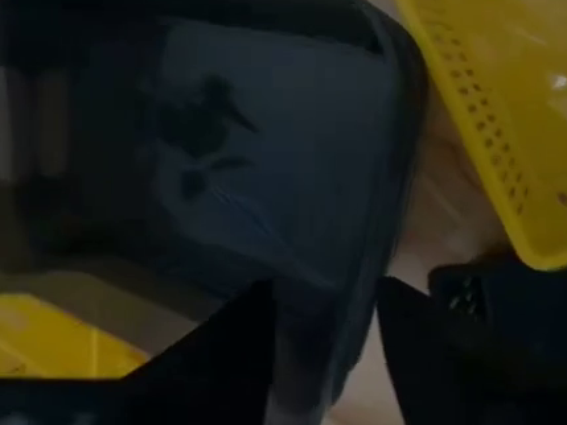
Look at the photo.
For this image, determine the depth of the spot at (461, 333). [centimetres] Just the number. -> 7.2
At what distance from the camera does the spot at (559, 238) appear, in centimetres? Just the number. -> 14.9
If I'm looking through this camera, how far away is the spot at (477, 49), in centimetres? Just the number. -> 20.7
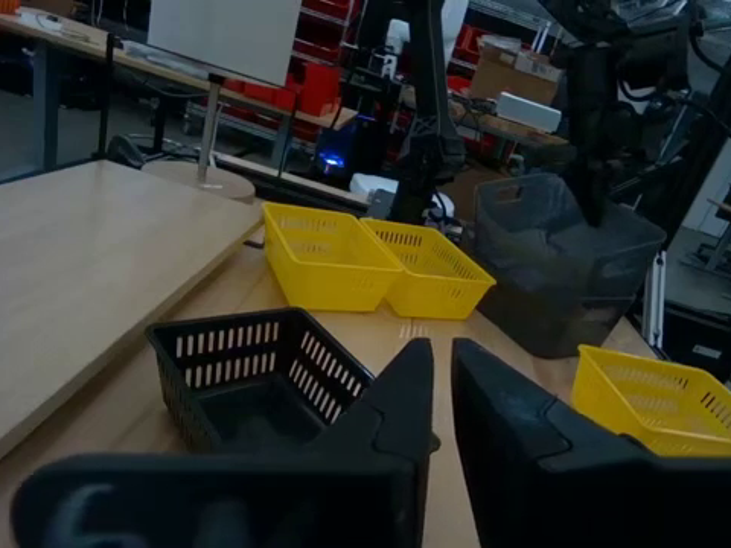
For this image, determine the depth of the spot at (666, 398). [centimetres] Just the number. -> 46.9
At what distance from the camera does the spot at (518, 119) appear, in centimetres? Just the number. -> 201.5
If I'm looking through this camera, how far away is the spot at (469, 402), in centimetres? Just the number. -> 8.6
